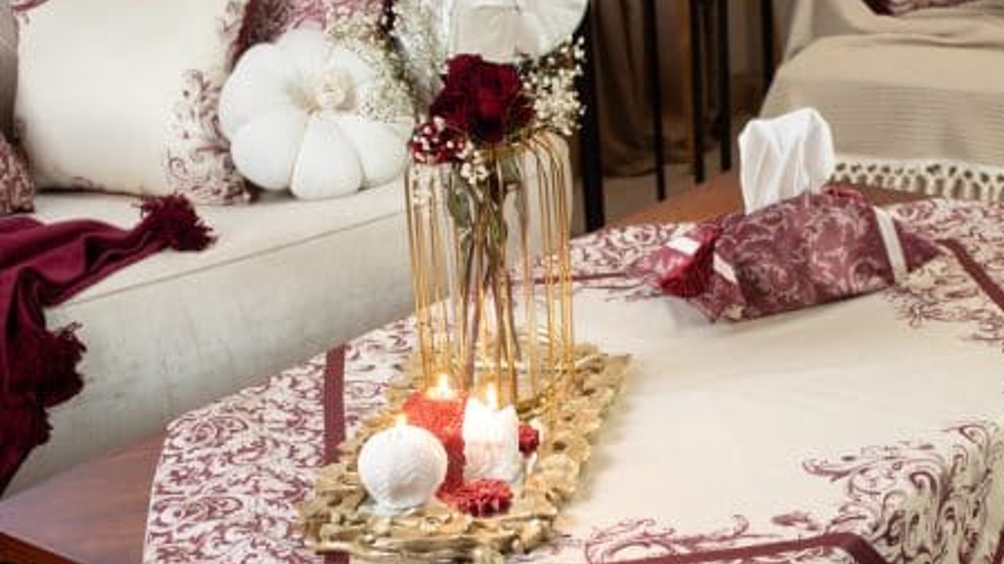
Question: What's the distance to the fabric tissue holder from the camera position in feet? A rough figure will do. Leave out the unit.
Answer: 11

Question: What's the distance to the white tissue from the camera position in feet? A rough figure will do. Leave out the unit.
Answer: 11

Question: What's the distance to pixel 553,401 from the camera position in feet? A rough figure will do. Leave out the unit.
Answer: 10

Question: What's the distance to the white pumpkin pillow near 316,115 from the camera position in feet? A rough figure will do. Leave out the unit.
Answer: 13

